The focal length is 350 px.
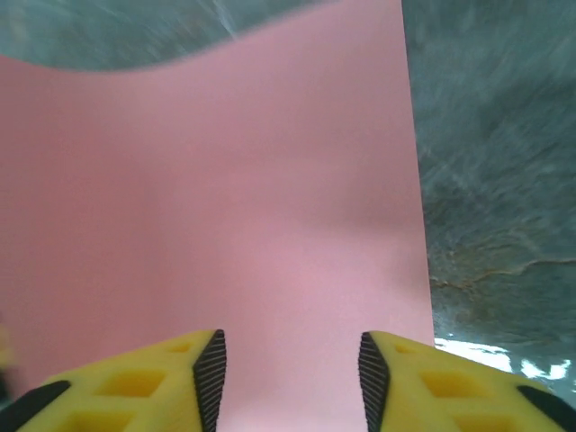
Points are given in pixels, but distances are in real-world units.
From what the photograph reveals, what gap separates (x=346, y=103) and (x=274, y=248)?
0.193 feet

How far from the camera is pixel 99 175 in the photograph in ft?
0.616

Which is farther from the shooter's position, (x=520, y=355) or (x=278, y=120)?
(x=278, y=120)

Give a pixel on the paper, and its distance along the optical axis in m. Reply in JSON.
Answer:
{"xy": [225, 198], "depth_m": 0.142}

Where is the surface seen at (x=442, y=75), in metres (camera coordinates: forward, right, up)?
(0.091, 0.039, 0.036)

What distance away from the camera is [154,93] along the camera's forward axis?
0.497ft

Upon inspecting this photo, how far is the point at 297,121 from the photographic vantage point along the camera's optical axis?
11.7 centimetres

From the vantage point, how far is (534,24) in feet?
0.260

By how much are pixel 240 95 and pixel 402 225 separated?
0.238 feet

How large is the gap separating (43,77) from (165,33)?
0.352ft

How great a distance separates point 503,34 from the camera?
8.2 cm

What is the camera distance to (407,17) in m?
0.093

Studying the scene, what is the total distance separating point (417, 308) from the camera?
108mm

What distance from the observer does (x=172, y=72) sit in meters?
0.143

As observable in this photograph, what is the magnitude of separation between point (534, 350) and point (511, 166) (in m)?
0.050

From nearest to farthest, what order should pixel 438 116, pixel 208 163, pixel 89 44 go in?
1. pixel 438 116
2. pixel 208 163
3. pixel 89 44

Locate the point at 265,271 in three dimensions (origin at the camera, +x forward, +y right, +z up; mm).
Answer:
(138, -10, -23)
